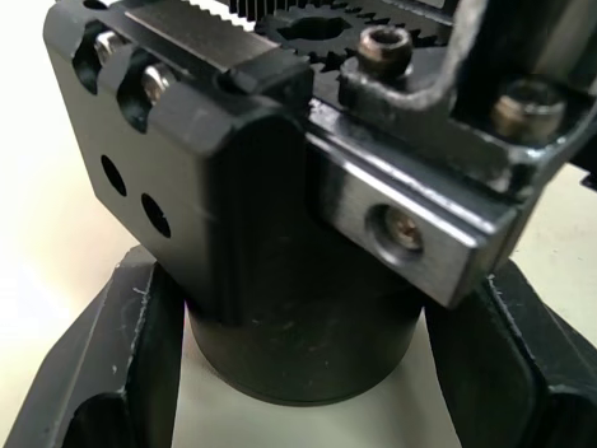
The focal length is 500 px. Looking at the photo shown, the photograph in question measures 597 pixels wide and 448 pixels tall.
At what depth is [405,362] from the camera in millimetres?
100

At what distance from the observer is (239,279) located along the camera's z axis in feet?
0.192

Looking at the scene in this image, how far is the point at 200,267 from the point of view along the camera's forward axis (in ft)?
0.193

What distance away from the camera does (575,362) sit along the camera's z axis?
0.061m

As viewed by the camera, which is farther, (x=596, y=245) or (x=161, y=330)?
(x=596, y=245)

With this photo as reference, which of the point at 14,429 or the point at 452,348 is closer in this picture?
the point at 14,429

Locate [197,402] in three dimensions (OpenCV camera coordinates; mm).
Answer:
(-19, 33, 92)

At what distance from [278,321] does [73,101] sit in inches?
1.59

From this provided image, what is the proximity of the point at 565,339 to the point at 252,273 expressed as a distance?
0.039 meters

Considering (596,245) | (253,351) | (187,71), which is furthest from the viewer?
(596,245)

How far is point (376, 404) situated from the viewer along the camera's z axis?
94mm

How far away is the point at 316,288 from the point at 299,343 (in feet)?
0.044

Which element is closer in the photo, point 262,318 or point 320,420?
point 262,318

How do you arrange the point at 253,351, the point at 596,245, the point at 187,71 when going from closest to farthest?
the point at 187,71
the point at 253,351
the point at 596,245

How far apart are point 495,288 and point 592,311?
5.5 cm

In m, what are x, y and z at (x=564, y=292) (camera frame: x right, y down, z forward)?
(0.057, 0.015, 0.112)

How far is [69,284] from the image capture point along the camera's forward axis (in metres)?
0.105

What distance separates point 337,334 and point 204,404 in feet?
0.109

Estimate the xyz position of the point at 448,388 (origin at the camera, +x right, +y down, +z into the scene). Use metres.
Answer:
(0.023, 0.025, 0.079)

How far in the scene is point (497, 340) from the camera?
66 millimetres

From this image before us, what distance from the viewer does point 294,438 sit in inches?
3.48

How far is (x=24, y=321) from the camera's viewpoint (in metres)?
0.099
